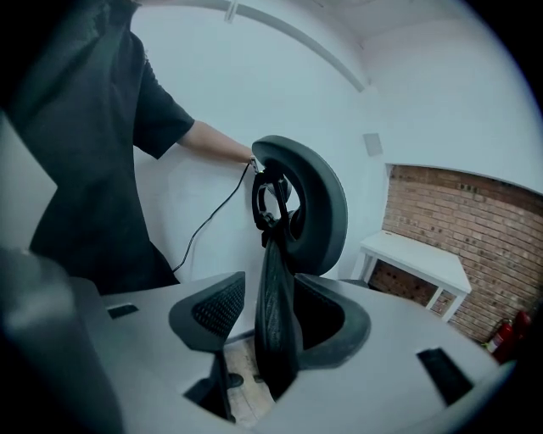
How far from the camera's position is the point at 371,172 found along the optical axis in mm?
1001

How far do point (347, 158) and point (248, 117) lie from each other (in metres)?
0.788

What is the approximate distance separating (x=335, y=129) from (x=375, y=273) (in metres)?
1.557

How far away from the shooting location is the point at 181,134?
30.0 centimetres

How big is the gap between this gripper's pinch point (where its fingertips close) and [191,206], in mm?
456

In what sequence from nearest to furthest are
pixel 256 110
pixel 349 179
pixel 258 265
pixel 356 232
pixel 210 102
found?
pixel 210 102 < pixel 256 110 < pixel 258 265 < pixel 349 179 < pixel 356 232

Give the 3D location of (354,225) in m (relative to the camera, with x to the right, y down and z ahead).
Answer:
(0.756, 0.119, 1.025)

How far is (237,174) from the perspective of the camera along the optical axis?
0.508m

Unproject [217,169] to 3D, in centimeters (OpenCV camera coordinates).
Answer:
(-20.2, -16.7, 47.0)

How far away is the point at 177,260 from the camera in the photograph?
1.488ft

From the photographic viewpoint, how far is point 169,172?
0.388 meters

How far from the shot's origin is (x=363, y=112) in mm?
907

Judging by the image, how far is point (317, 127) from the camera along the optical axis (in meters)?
0.669

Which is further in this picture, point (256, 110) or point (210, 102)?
point (256, 110)

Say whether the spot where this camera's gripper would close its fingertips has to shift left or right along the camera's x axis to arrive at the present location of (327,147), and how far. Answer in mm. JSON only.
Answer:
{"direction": "right", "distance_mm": 384}

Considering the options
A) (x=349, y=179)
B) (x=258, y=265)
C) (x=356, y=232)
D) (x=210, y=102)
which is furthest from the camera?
(x=356, y=232)

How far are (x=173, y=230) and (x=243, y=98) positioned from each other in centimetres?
62.5

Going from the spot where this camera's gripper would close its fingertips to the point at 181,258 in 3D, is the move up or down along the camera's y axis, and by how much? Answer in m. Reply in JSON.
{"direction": "down", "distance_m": 0.137}

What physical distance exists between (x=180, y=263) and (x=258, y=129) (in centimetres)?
67.2

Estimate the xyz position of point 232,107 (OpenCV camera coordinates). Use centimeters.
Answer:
(-15.6, -44.2, 43.8)

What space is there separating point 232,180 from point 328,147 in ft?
2.161

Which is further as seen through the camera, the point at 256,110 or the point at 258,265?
the point at 258,265

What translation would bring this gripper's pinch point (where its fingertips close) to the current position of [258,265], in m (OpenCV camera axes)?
(-0.052, 0.227, 0.540)

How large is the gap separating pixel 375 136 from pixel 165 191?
1485 millimetres

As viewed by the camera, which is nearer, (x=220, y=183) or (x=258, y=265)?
(x=220, y=183)

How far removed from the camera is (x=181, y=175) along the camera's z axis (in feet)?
1.354

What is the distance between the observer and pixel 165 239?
42.0 cm
